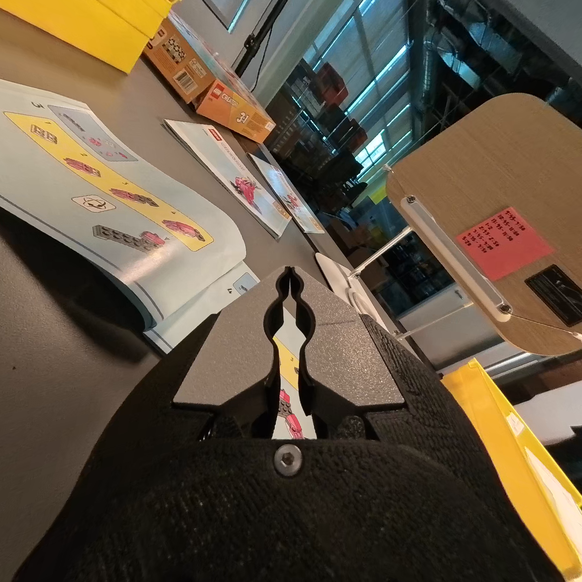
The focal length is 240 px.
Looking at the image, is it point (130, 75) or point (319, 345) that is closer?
point (319, 345)

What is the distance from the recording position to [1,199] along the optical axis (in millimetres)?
117

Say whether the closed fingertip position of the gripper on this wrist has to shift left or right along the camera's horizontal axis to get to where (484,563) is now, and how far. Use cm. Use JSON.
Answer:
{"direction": "right", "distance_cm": 3.1}

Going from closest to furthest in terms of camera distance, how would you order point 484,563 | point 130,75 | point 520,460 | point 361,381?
1. point 484,563
2. point 361,381
3. point 520,460
4. point 130,75

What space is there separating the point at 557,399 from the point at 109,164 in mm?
4176

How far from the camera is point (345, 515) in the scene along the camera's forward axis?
4.3 centimetres

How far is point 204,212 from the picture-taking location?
201mm

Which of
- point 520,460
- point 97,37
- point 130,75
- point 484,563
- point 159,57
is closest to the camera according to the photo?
point 484,563

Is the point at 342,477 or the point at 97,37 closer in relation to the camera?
the point at 342,477

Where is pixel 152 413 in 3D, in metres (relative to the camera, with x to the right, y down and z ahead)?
(-0.036, 0.032, 0.063)

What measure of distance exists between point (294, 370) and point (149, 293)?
0.422 ft

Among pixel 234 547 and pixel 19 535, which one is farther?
pixel 19 535

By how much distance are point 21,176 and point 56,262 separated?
55 millimetres

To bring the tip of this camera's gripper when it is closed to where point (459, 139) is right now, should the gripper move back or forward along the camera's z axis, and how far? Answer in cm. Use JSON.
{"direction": "forward", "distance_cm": 22.0}

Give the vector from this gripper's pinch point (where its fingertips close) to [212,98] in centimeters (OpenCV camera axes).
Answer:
(-12.7, -29.6, 24.0)

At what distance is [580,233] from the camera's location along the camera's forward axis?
1.003 ft

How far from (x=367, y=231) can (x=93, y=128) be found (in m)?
3.372

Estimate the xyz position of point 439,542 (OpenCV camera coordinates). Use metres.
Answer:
(0.024, 0.041, 0.040)

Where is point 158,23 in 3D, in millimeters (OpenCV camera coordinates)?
(-148, -299, 273)

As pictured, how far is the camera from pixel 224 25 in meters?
2.563

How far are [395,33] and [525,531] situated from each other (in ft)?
19.620

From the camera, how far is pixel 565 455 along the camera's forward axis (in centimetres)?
202.5

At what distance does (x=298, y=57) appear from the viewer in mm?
2890

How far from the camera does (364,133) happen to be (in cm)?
468.6

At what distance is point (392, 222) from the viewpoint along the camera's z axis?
177.58 inches

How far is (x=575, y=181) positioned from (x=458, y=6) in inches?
158.92

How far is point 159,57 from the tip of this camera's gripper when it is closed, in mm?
444
